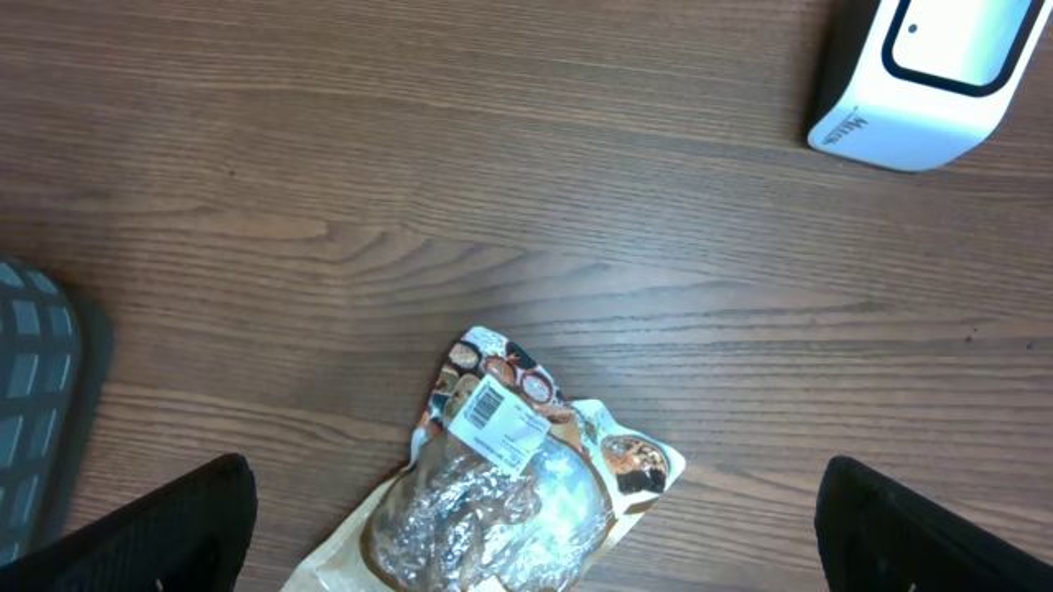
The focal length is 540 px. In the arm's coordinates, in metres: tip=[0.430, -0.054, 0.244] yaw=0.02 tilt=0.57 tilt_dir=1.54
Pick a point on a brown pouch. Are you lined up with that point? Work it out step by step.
Brown pouch: pixel (512, 495)
Spot straight below the gripper: (515, 396)
Gap right in the image ≈ -0.001 m
Gap up in the image ≈ -0.056 m
Image right, in the arm's axes = (cos(yaw), sin(yaw)) = (cos(0.02), sin(0.02)) = (1.000, 0.020)
Image up, in the arm's axes = (-sin(yaw), cos(yaw)) = (-0.020, 1.000)
Move = gap right × image right + gap up × image up = -0.001 × (1.000, 0.020) + (-0.056) × (-0.020, 1.000) = (0.000, -0.056) m
Goal = tip + move = (0.430, -0.054) + (0.000, -0.056) = (0.430, -0.110) m
Distance to move = √(0.000² + (-0.056)²) = 0.056 m
Lined up (within 0.02 m)? 0.056 ≥ 0.02, so no
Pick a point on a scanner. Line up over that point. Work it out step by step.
Scanner: pixel (922, 74)
Spot straight below the gripper: (515, 396)
Gap right in the image ≈ 0.226 m
Gap up in the image ≈ 0.183 m
Image right, in the arm's axes = (cos(yaw), sin(yaw)) = (cos(0.02), sin(0.02)) = (1.000, 0.020)
Image up, in the arm's axes = (-sin(yaw), cos(yaw)) = (-0.020, 1.000)
Move = gap right × image right + gap up × image up = 0.226 × (1.000, 0.020) + 0.183 × (-0.020, 1.000) = (0.222, 0.188) m
Goal = tip + move = (0.430, -0.054) + (0.222, 0.188) = (0.652, 0.134) m
Distance to move = √(0.222² + 0.188²) = 0.291 m
Lined up before moving (within 0.02 m)? 0.291 ≥ 0.02, so no
